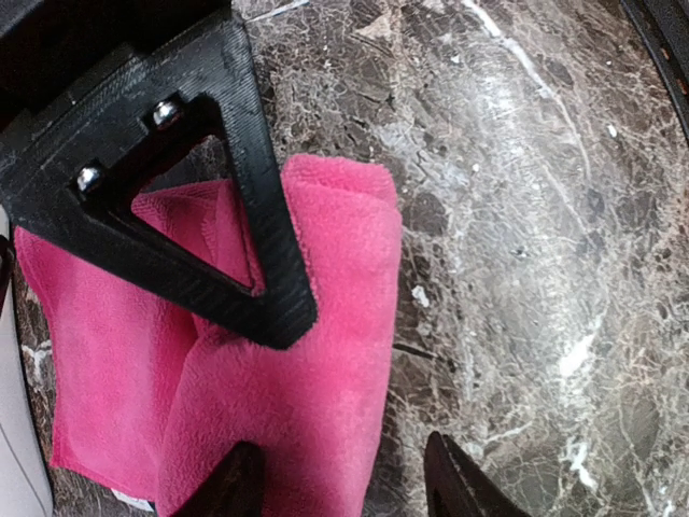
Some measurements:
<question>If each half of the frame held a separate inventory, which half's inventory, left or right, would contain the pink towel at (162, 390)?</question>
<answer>left</answer>
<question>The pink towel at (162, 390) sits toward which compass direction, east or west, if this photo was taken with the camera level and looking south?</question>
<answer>east</answer>
